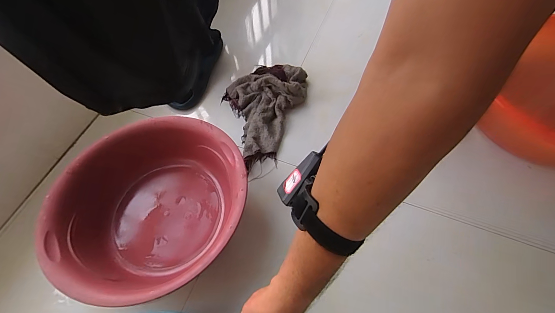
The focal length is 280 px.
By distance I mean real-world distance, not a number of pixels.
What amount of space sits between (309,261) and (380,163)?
0.12 metres

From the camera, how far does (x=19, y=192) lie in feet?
2.21

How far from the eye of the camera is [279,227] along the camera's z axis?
0.62 m

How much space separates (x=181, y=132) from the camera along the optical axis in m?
0.64

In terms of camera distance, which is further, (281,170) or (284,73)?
(284,73)

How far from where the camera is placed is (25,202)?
678 mm

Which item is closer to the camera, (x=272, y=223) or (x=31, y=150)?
(x=272, y=223)

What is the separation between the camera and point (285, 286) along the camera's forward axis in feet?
0.95

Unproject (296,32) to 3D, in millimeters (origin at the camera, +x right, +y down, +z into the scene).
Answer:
(126, -827, 1889)

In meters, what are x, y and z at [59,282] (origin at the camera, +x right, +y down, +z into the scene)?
(-0.360, 0.207, 0.468)

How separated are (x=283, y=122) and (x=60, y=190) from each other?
49.5 centimetres

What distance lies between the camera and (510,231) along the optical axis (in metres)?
0.79

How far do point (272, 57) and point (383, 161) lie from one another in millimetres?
1860

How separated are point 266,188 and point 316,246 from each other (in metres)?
0.41

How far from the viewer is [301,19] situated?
1.87 metres

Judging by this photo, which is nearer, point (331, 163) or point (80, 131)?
point (331, 163)

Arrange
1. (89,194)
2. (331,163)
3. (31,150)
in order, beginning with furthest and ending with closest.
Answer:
(31,150) > (89,194) > (331,163)

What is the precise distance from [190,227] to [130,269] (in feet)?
0.44

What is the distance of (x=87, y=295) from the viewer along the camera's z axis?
18.29 inches

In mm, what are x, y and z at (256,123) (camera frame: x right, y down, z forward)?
(-53, -81, 713)

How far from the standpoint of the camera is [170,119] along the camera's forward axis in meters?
0.62

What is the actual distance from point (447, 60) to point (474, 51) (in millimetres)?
14

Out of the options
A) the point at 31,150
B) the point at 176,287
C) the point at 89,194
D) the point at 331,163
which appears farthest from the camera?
the point at 31,150
